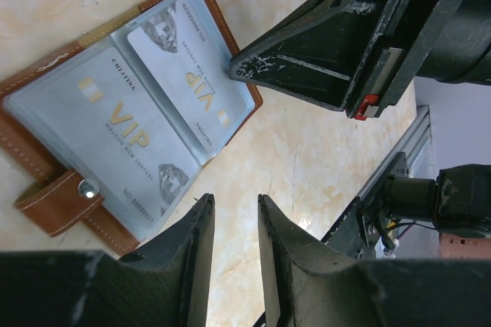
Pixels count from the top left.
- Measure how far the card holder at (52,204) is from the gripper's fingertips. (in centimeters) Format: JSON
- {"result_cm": 8.4}
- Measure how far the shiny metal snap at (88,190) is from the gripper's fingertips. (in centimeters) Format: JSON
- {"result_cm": 7.2}
